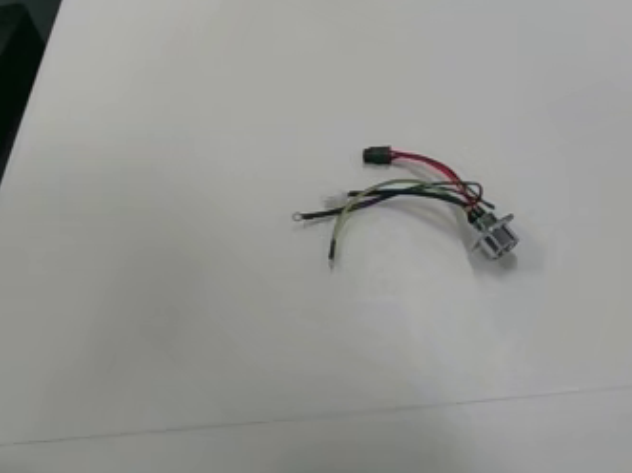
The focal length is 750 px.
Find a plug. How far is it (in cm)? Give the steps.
Location: (491, 239)
Edges: (493, 214), (493, 258)
Size in pixels = 258 - 214 = 44 px
True size ≈ 3.6 cm
Depth = focal length * true size / size in pixels = 750 * 3.6 / 44 = 61.4 cm
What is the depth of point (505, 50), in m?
0.761
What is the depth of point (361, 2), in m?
0.882
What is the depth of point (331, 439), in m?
0.518
